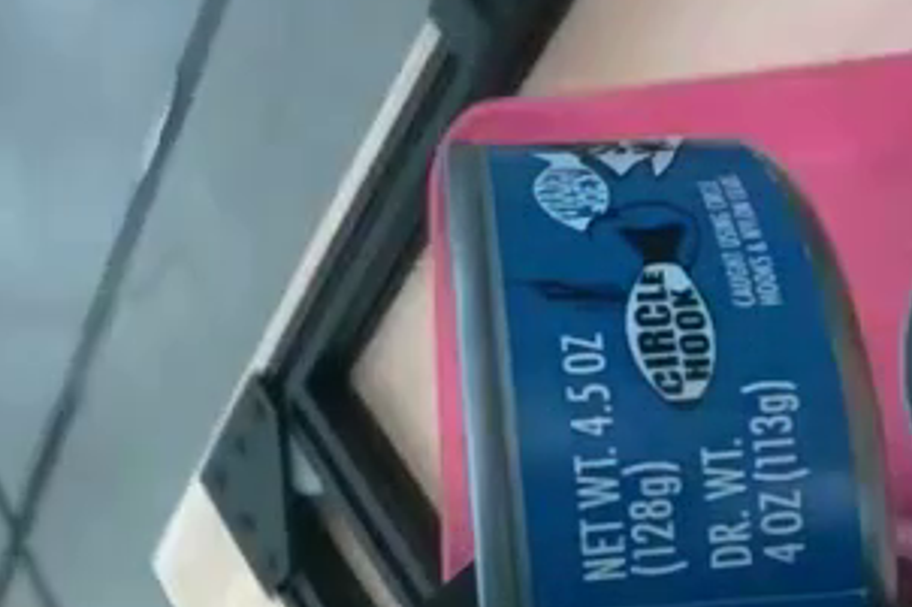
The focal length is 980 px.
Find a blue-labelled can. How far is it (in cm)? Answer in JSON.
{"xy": [668, 536], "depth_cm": 7.9}
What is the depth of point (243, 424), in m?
0.38
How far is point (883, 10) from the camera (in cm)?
22.7
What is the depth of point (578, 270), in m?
0.08
